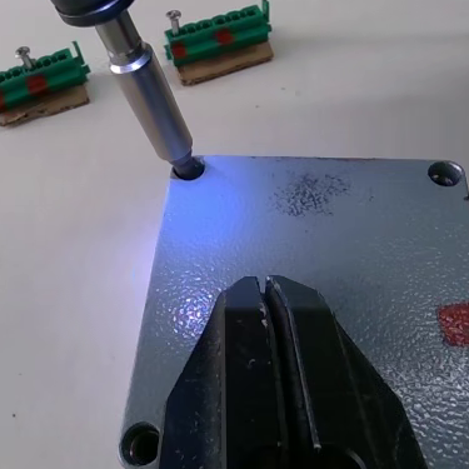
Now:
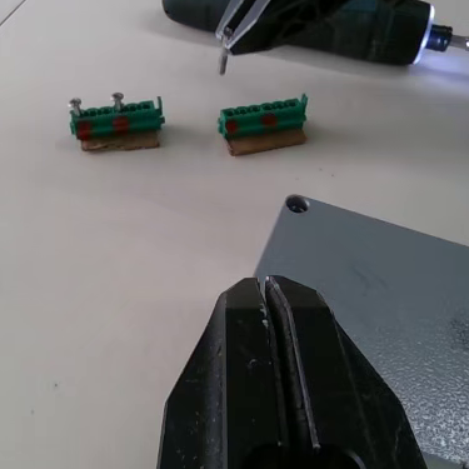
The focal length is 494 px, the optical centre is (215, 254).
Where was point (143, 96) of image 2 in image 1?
[58, 46]
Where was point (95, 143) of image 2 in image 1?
[14, 114]
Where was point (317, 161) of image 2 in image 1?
[280, 81]
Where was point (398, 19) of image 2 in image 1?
out of view
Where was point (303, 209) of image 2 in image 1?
moved
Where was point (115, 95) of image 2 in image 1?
[20, 51]
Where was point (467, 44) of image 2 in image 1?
out of view
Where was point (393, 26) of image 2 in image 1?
out of view
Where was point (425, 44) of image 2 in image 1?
out of view
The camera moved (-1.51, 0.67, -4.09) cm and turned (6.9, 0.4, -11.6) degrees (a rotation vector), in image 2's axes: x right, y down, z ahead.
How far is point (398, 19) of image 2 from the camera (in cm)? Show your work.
In image 1: out of view, so can't triangulate
Depth by eye: about 29.2 cm
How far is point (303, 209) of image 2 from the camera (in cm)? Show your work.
In image 1: it moved, so can't triangulate
Depth by eye: about 16.9 cm
